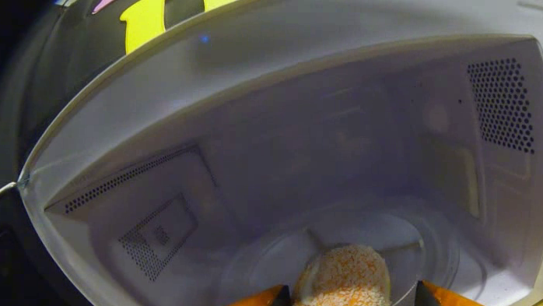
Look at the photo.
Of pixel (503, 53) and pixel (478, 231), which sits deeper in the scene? pixel (478, 231)
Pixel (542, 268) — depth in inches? 2.5 inches
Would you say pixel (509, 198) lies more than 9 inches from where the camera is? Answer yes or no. no
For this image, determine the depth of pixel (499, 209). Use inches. 4.4 inches
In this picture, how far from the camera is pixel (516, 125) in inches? 3.3 inches
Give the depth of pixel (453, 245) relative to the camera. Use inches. 6.2 inches
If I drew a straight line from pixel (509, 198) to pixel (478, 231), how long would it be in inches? 2.4 inches
